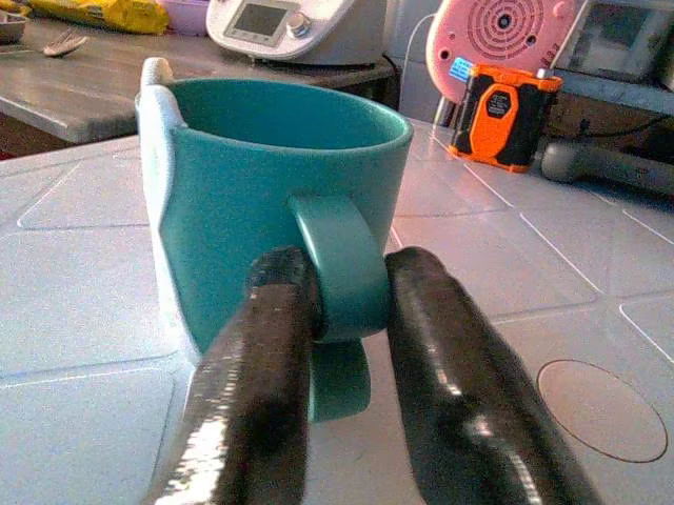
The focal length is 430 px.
the spot at (474, 203)-the teal mug at (269, 205) closer to camera: the teal mug at (269, 205)
camera-to-spot at (348, 379) distance: 0.099 m
the spot at (635, 465) depth: 0.139 m
the spot at (298, 244) range from camera: 0.106 m
depth at the spot at (119, 287): 0.180 m
range to the spot at (595, 449): 0.142 m
